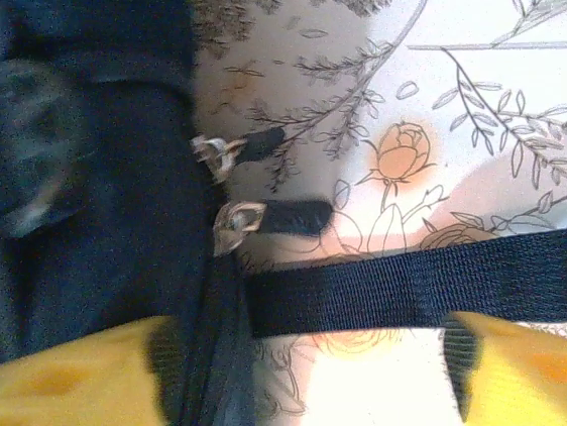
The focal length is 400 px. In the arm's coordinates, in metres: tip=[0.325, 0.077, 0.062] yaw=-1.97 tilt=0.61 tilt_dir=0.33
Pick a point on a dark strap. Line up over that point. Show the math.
Dark strap: pixel (435, 285)
Spot straight below the gripper: (363, 288)
Gap right in the image ≈ 0.024 m
Gap up in the image ≈ 0.003 m
Image right, in the arm's axes = (cos(yaw), sin(yaw)) = (cos(-1.97), sin(-1.97)) = (-0.389, -0.921)
Image up, in the arm's axes = (-sin(yaw), cos(yaw)) = (0.921, -0.389)
Move = gap right × image right + gap up × image up = 0.024 × (-0.389, -0.921) + 0.003 × (0.921, -0.389) = (-0.007, -0.023) m
New position = tip + move = (0.325, 0.077) + (-0.007, -0.023) = (0.318, 0.054) m
Length of the move = √((-0.007)² + (-0.023)²) = 0.024 m
Lined up before moving (within 0.02 m)? 0.024 ≥ 0.02, so no
